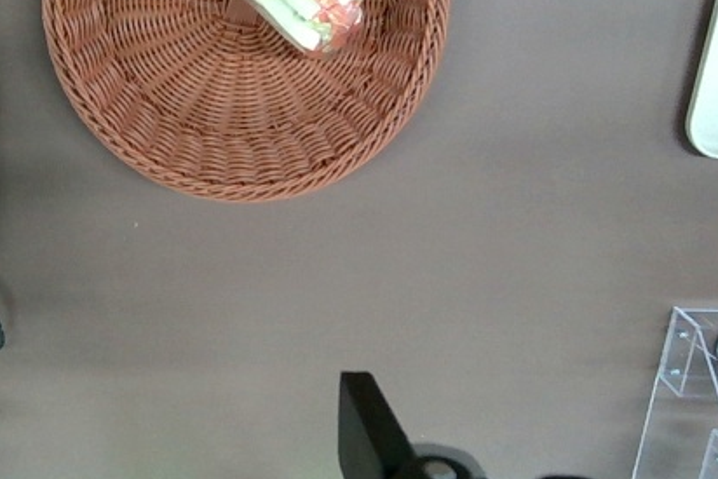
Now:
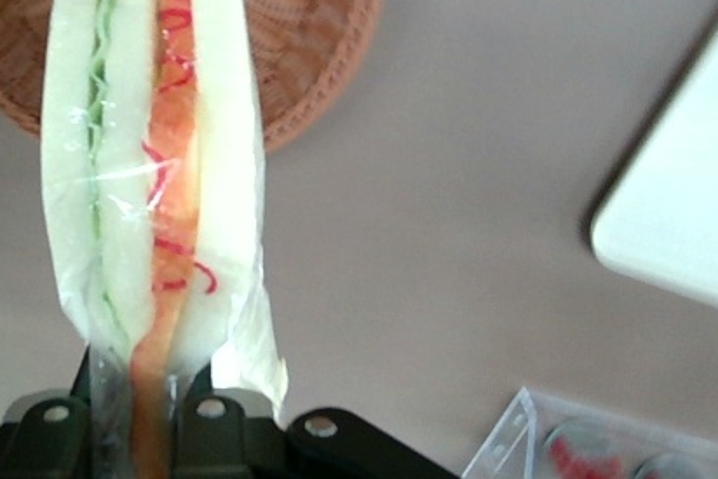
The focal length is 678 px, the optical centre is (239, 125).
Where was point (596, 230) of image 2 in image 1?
[693, 132]
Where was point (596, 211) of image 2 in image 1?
[687, 111]
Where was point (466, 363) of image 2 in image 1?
[615, 296]
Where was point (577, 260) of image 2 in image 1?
[684, 164]
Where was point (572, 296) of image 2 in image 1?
[692, 202]
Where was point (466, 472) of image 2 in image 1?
[650, 405]
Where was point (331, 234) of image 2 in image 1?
[457, 209]
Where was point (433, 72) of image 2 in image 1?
[503, 36]
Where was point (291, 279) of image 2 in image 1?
[433, 263]
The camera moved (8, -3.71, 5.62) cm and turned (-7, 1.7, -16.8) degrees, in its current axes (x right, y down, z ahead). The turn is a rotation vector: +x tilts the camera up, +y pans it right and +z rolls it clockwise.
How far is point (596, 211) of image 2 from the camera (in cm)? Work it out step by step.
Same point in image 1: (687, 111)
Lens distortion: small
Corrected for the turn = (687, 111) rotated by (7, -1.7, 16.8) degrees = (655, 155)
Disparity in x = 655 − 596 = 59 px
Pixels from centre = 655 − 239 = 416 px
Depth = (focal length × move right − pixels from centre × move ahead) ÷ disparity = (678 × 8 − 416 × 5.62) ÷ 59 = (5424 − 2337.92) ÷ 59 = 3086.08 ÷ 59 = 52.3 cm
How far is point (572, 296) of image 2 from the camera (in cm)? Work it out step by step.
Same point in image 1: (692, 202)
Lens distortion: small
Corrected for the turn = (692, 202) rotated by (7, -1.7, 16.8) degrees = (628, 239)
Disparity in y = 239 − 296 = -57 px
Pixels from centre = 239 − 125 = 114 px
Depth = (focal length × move down − pixels from centre × move ahead) ÷ disparity = (678 × (-3.71) − 114 × 5.62) ÷ (-57) = (-2515.38 − 640.68) ÷ (-57) = -3156.06 ÷ (-57) = 55.4 cm
